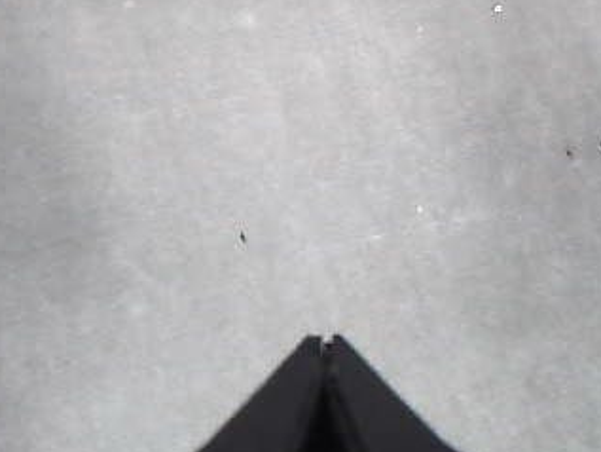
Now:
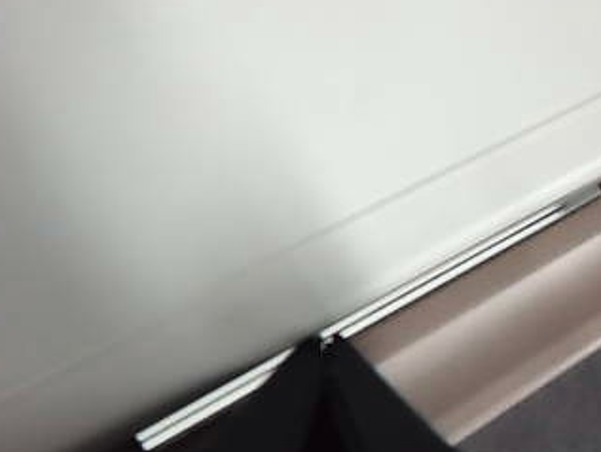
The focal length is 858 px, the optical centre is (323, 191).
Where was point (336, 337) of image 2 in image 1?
on the gripper
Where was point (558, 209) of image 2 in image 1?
out of view
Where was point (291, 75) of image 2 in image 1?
out of view
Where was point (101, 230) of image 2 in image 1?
out of view
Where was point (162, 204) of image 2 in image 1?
out of view
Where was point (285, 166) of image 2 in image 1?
out of view
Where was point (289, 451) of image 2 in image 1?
on the gripper
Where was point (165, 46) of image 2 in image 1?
out of view
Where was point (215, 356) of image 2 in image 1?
out of view
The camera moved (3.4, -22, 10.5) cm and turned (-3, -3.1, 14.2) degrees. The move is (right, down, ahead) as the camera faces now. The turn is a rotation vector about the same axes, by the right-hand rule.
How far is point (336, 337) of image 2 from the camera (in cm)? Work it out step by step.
Same point in image 1: it moves with the camera, so can't triangulate
Depth by eye: about 13.0 cm
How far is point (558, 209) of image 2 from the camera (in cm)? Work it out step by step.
Same point in image 1: out of view, so can't triangulate
Depth by eye: about 17.1 cm
